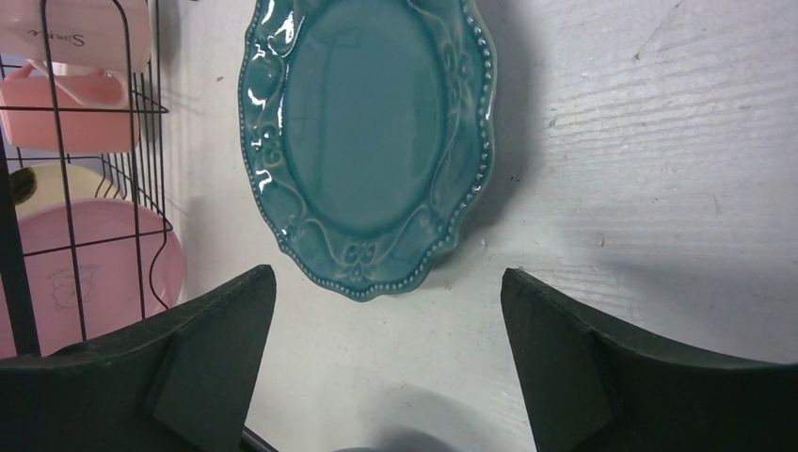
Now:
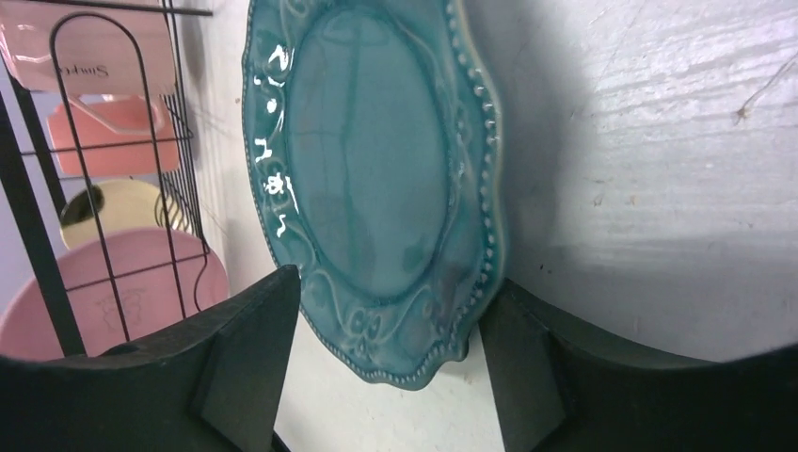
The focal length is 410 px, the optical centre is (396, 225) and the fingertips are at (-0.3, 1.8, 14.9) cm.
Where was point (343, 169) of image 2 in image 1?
[342, 125]
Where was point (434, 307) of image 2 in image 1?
[432, 215]
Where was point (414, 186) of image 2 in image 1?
[414, 128]
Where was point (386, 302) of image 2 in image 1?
[379, 233]
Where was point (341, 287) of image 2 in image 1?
[332, 230]
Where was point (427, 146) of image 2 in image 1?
[429, 95]
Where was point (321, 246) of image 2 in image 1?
[312, 198]
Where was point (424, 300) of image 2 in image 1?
[421, 216]
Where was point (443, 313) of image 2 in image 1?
[441, 215]
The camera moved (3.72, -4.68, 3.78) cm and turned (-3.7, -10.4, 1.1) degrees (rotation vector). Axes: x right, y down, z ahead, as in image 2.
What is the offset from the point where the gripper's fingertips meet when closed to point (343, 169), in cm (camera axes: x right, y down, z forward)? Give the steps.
Match in image 1: (342, 125)
Lens distortion: small
Corrected for the turn = (342, 125) rotated by (3.7, 10.4, -1.1) degrees = (414, 98)
Disparity in x = 414 - 343 = 71 px
Pixels from centre = 414 - 396 = 18 px
Depth = (focal length * move right - pixels from centre * move ahead) / disparity = (410 * 3.72 - 18 * 3.78) / 71 = (1525.2 - 68.04) / 71 = 1457.16 / 71 = 20.5 cm
Right of the camera = (x - centre x) * depth / focal length = (343 - 396) * 20.5 / 410 = -2.6 cm
Down from the camera = (y - centre y) * depth / focal length = (169 - 225) * 20.5 / 410 = -2.8 cm
Offset = (right, down, depth) - fingertips = (-2.6, -2.8, 20.5) - (-0.3, 1.8, 14.9) = (-2.3, -4.6, 5.6) cm
Between the fingers? no
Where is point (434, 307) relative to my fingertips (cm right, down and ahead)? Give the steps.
Match in image 1: (432, 215)
Lens distortion: small
Corrected for the turn = (432, 215) rotated by (3.7, 10.4, -1.1) degrees = (509, 186)
Disparity in y = 186 - 307 = -121 px
Pixels from centre = 186 - 225 = -39 px
Depth = (focal length * move down - pixels from centre * move ahead) / disparity = (410 * (-4.68) - (-39) * 3.78) / (-121) = (-1918.8 - (-147.42)) / (-121) = -1771.38 / (-121) = 14.6 cm
Right of the camera = (x - centre x) * depth / focal length = (434 - 396) * 14.6 / 410 = 1.4 cm
Down from the camera = (y - centre y) * depth / focal length = (307 - 225) * 14.6 / 410 = 2.9 cm
Offset = (right, down, depth) - fingertips = (1.4, 2.9, 14.6) - (-0.3, 1.8, 14.9) = (1.7, 1.1, -0.3) cm
Between the fingers? yes
